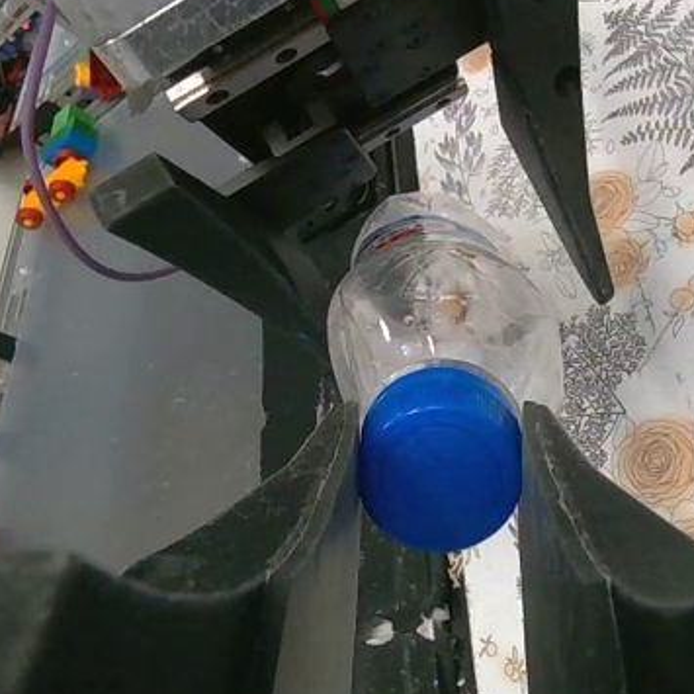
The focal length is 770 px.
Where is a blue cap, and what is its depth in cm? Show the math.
Position in the image: (442, 440)
Edge pixels: (439, 366), (439, 550)
Apparent size = 550 - 366 = 184 px
Physical size ≈ 3.3 cm
Depth = focal length · physical size / apparent size = 770 · 3.3 / 184 = 13.8 cm
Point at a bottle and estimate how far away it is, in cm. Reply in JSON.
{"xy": [442, 333], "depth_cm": 16.7}
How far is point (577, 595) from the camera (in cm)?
7.0
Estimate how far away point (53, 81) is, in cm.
101.6
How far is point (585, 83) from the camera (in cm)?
45.5
